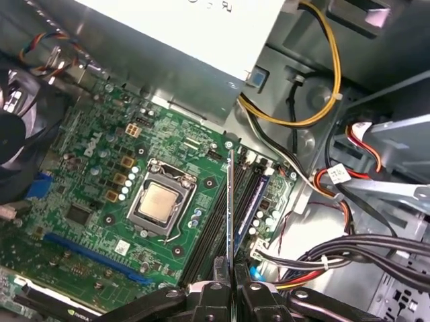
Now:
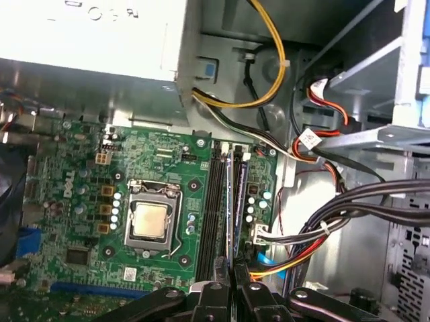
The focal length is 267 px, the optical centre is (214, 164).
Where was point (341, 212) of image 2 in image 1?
[344, 253]
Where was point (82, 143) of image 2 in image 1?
[117, 110]
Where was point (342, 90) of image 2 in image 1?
[382, 138]
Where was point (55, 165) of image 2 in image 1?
[85, 122]
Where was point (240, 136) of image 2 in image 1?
[267, 150]
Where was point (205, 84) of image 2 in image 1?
[250, 91]
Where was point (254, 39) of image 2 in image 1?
[308, 64]
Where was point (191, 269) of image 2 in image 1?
[181, 261]
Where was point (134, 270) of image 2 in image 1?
[127, 245]
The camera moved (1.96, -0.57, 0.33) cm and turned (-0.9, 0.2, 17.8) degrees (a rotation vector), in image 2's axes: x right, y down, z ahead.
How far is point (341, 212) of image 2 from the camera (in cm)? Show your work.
Same point in image 1: (344, 253)
Lens distortion: small
Without the rotation = (344, 253) rotated by (0.9, -0.2, -17.8) degrees = (363, 205)
Shift in x = 363 - 341 = 22 px
Pixels from centre = 363 - 214 = 149 px
Depth = (focal length · move right - pixels from centre · move ahead) / shift = (267 · 1.96 - 149 · 0.33) / 22 = (523.32 - 49.17) / 22 = 474.15 / 22 = 21.6 cm
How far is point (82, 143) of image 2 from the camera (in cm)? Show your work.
Same point in image 1: (117, 110)
Lens distortion: small
Without the rotation = (117, 110) rotated by (0.9, -0.2, -17.8) degrees = (103, 138)
Shift in x = 103 - 82 = 21 px
Pixels from centre = 103 - 214 = -111 px
Depth = (focal length · move right - pixels from centre · move ahead) / shift = (267 · 1.96 - (-111) · 0.33) / 21 = (523.32 - (-36.63)) / 21 = 559.95 / 21 = 26.7 cm
